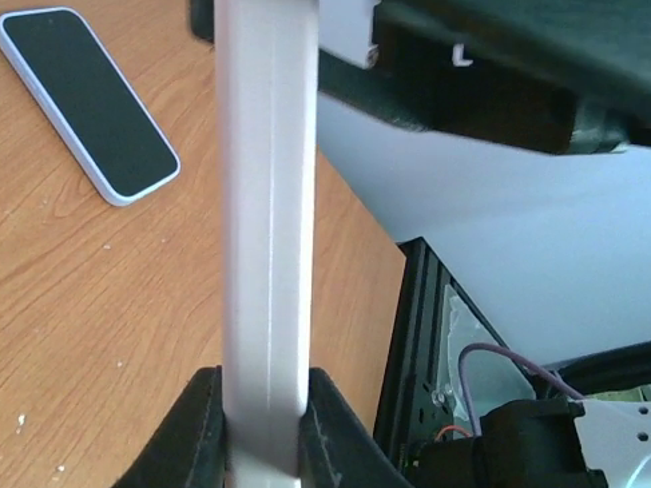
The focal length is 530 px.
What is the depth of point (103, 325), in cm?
31.5
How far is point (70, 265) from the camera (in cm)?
31.6
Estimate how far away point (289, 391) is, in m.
0.073
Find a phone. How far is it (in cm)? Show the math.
Position in the image: (48, 44)
Endpoints: (27, 11), (150, 192)
Size in pixels = sqrt((150 - 27)^2 + (192 - 11)^2) = 219 px
Physical size ≈ 15.0 cm
Depth = focal length * physical size / size in pixels = 530 * 15.0 / 219 = 36.3 cm
